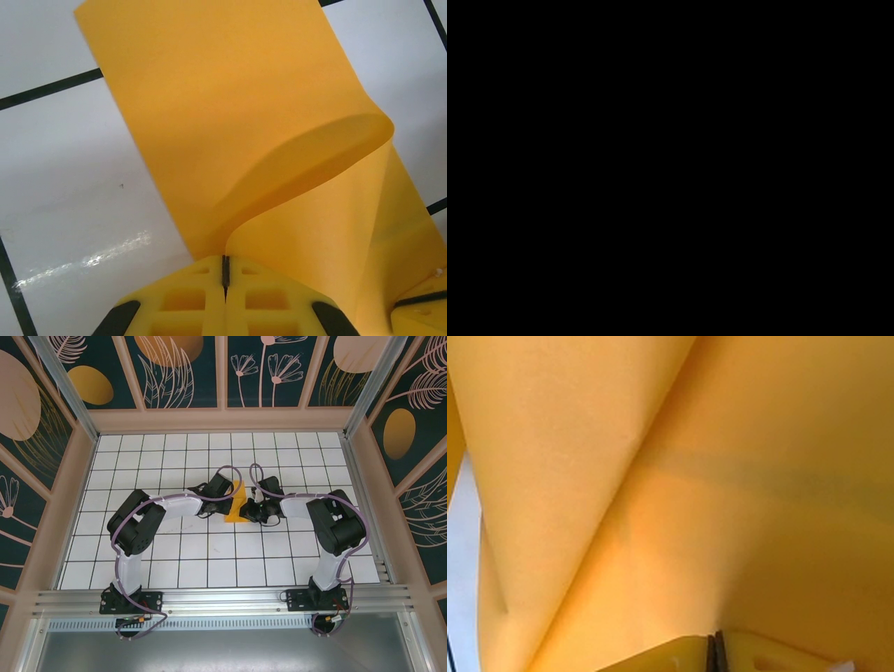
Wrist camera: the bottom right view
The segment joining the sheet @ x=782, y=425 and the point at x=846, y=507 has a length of 0.013 meters.
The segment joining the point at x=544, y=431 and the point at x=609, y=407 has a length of 0.011 meters.
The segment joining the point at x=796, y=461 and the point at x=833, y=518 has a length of 0.008 meters.
